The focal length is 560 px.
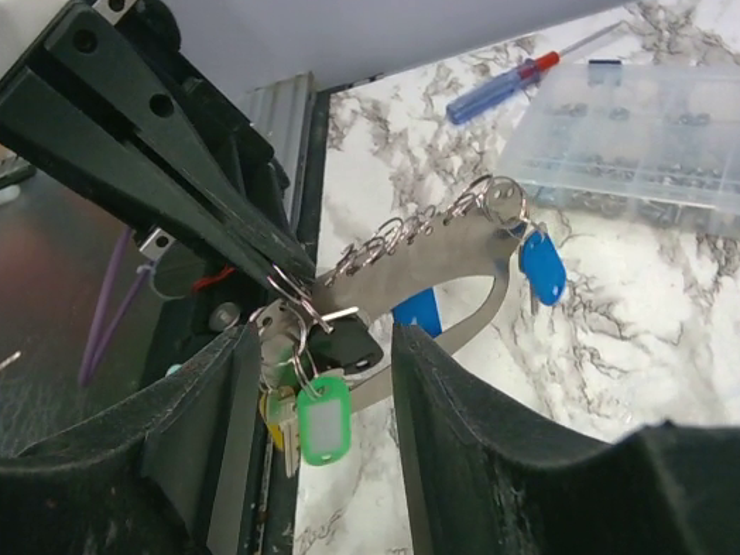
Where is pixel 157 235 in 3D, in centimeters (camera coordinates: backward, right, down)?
(-25.2, -9.9, -2.0)

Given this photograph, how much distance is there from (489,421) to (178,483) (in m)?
0.05

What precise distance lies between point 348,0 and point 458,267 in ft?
1.70

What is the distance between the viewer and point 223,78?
71.5cm

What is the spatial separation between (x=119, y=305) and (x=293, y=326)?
405 millimetres

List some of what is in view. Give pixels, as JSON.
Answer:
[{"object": "small ring", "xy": [302, 341]}, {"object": "grey keyring", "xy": [454, 263]}, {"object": "blue key", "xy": [538, 266]}]

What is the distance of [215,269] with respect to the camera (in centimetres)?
52.1

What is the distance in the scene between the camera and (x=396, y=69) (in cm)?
70.2

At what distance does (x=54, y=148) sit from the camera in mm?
191

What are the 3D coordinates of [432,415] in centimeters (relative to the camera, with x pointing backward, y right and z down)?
(-8.9, 1.0, 2.2)

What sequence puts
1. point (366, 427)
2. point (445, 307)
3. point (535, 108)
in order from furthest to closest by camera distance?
point (535, 108), point (445, 307), point (366, 427)

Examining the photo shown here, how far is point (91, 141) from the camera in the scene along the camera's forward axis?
193 millimetres

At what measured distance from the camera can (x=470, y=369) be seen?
382 millimetres

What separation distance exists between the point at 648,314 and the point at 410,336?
0.961 feet

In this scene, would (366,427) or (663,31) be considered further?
(663,31)

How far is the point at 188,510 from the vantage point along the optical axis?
88 mm

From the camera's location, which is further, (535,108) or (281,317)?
(535,108)

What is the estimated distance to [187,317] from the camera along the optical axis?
50.0 cm
